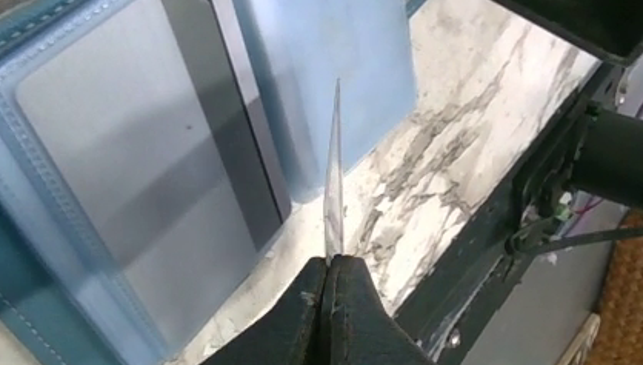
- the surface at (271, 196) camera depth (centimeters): 19
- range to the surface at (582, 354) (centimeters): 87
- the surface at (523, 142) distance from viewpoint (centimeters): 41
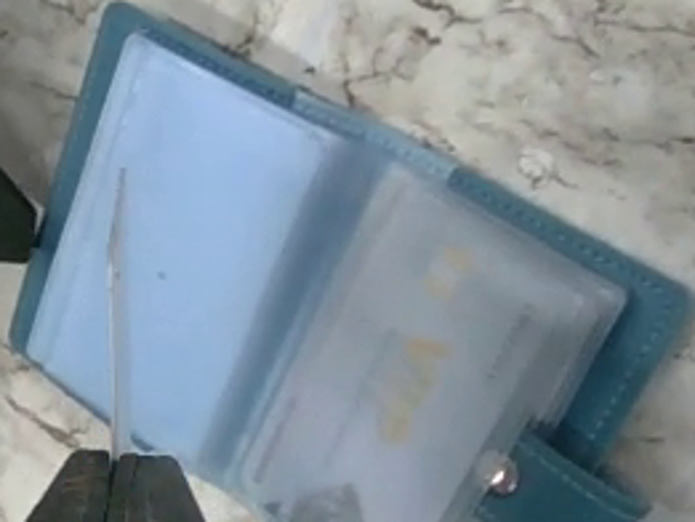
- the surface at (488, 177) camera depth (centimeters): 26
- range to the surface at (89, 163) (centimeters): 30
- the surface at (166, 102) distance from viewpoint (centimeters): 28
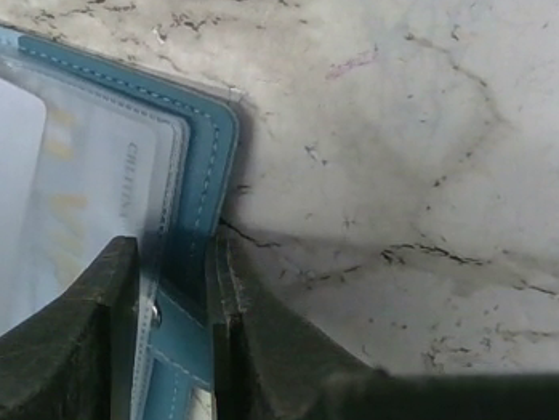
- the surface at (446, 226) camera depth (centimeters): 14
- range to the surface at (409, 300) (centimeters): 14
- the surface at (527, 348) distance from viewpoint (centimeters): 14
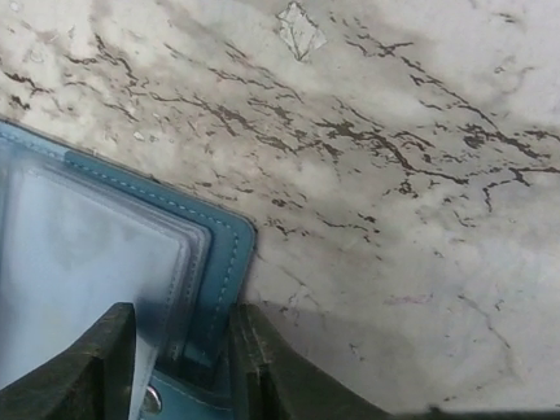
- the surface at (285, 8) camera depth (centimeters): 12
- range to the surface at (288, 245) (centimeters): 14
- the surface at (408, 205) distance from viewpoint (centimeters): 13
